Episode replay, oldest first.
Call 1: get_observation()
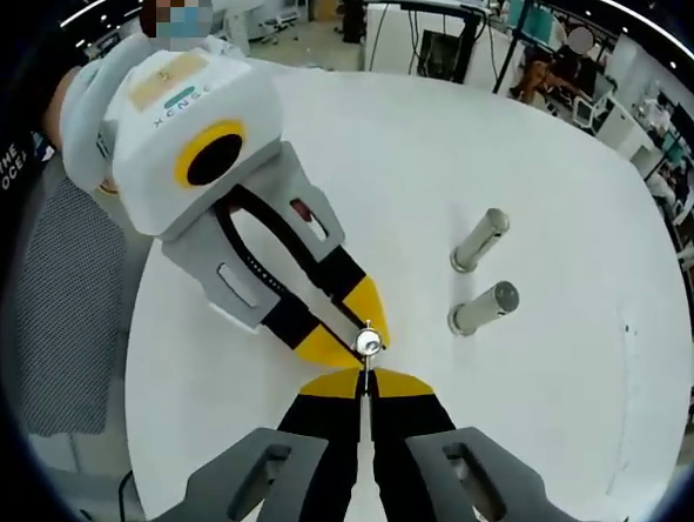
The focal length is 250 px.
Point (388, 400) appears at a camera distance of 79 mm.
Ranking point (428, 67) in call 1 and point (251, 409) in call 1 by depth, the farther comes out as point (428, 67) in call 1.
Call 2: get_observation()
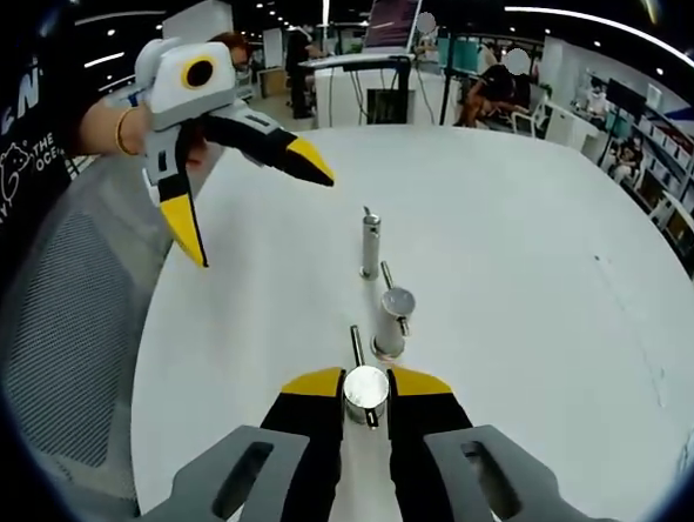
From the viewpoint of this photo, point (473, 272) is 227 mm away.
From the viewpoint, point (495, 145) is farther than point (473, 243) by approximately 220 mm.
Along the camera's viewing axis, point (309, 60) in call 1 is 1990 mm out.
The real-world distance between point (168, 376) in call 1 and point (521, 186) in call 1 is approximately 428 mm.
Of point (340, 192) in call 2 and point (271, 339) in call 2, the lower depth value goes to point (271, 339) in call 2.
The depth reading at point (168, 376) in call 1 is 156 mm.
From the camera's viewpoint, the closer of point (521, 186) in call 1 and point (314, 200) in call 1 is point (314, 200) in call 1.
